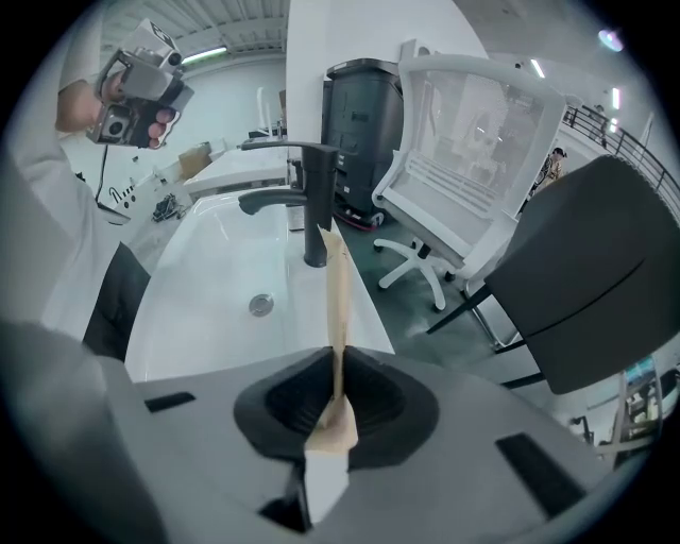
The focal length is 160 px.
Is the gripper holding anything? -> No, the gripper doesn't appear to be holding anything.
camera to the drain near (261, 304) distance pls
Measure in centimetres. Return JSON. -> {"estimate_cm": 34.5}
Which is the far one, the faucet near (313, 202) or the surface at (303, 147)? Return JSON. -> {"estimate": "faucet near (313, 202)"}
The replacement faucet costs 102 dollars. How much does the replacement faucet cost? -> 102 dollars
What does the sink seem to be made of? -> It seems to be made of glossy white ceramic.
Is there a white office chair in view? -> Yes, there is.
